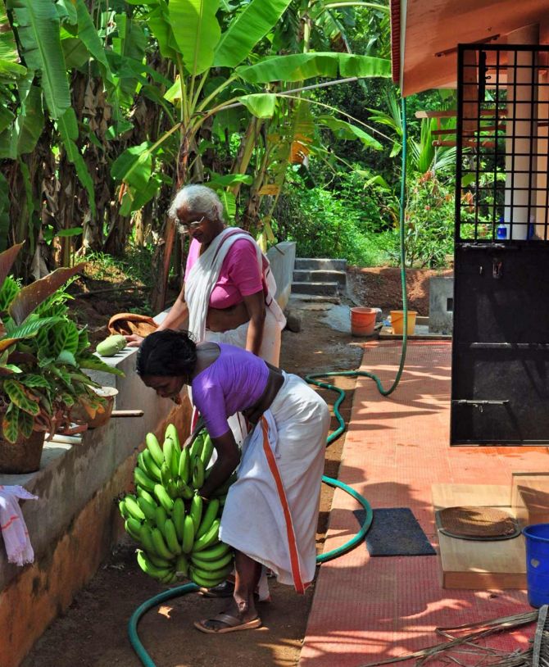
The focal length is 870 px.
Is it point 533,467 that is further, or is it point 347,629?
point 533,467

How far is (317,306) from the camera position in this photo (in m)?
15.3

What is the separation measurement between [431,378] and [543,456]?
3205 millimetres

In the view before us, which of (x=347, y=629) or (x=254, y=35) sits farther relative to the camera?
(x=254, y=35)

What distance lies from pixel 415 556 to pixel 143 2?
208 inches

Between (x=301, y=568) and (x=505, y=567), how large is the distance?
1.15 metres

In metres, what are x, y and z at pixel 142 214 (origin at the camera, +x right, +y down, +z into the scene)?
(-1.84, -1.67, 12.14)

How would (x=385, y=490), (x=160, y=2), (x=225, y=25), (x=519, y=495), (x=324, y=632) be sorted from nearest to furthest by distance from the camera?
1. (x=324, y=632)
2. (x=519, y=495)
3. (x=385, y=490)
4. (x=160, y=2)
5. (x=225, y=25)

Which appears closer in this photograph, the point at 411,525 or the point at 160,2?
the point at 411,525

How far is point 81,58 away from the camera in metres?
7.14

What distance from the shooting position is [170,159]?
9844 mm

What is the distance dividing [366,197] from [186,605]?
16.8 m

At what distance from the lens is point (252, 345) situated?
4.82 m

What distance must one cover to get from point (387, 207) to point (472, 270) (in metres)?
14.6

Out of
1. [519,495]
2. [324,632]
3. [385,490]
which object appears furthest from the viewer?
[385,490]

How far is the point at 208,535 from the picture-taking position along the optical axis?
13.7 feet

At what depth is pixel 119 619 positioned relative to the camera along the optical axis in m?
4.54

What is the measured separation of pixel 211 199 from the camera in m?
4.78

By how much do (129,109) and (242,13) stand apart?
3.40 metres

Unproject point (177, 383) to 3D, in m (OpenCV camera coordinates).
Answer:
(-0.44, 0.22, 3.89)

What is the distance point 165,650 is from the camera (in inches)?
164

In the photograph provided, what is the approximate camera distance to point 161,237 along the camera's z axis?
34.8 feet

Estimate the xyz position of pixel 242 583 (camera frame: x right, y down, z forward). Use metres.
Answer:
(-0.16, 1.23, 4.26)
